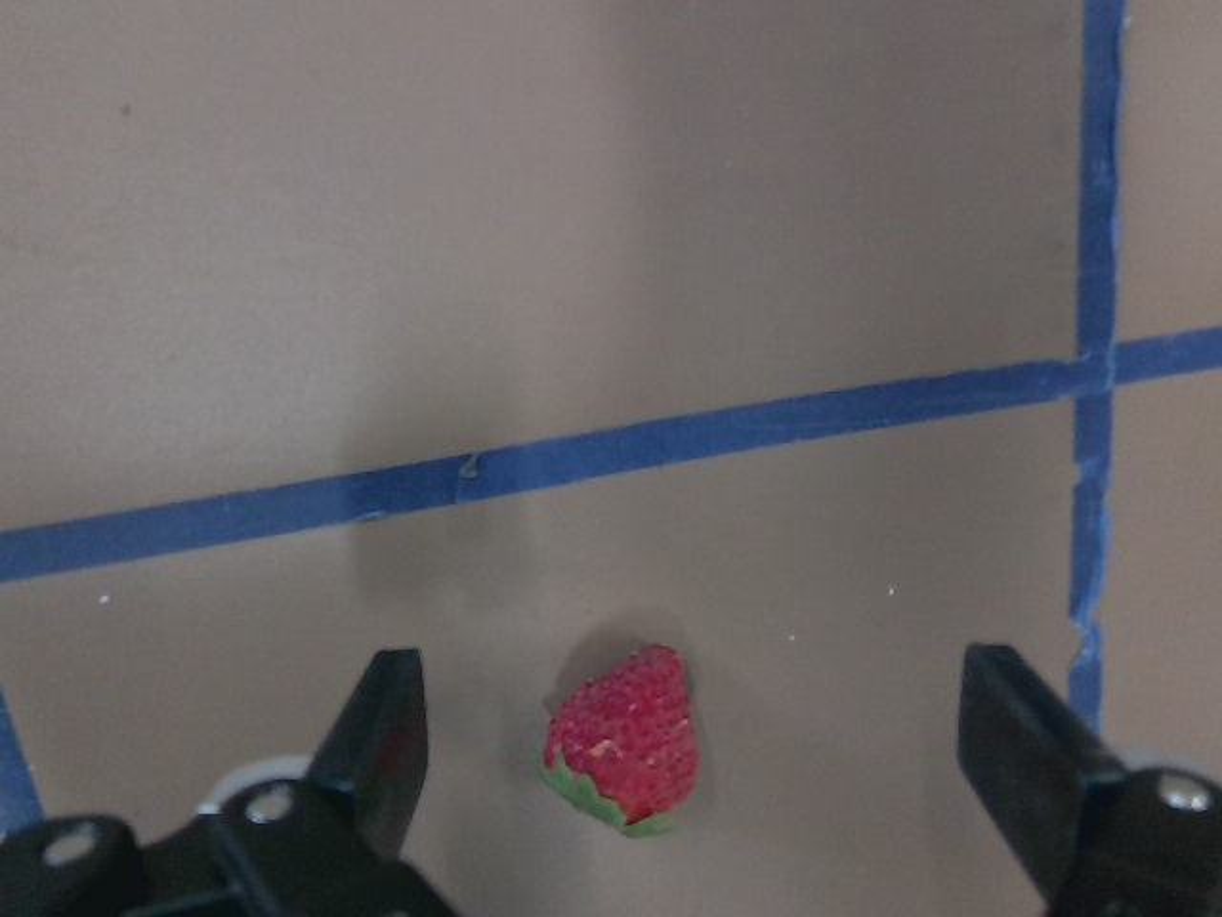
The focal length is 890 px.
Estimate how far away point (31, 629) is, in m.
0.17
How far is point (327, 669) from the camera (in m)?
0.18
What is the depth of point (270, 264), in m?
0.16
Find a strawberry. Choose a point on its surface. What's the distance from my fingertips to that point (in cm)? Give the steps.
Where the fingertips would meet: pixel (690, 672), depth: about 15.9 cm
Strawberry: pixel (621, 755), depth: about 16.8 cm
Forward = object depth - fingertip depth = 16.8 - 15.9 = 0.9 cm
Right of the fingertips: about -1.2 cm
Down from the fingertips: about 1.8 cm
Straight-line distance = sqrt(forward^2 + right^2 + down^2) = sqrt(0.9^2 + (-1.2)^2 + 1.8^2) = 2.3 cm
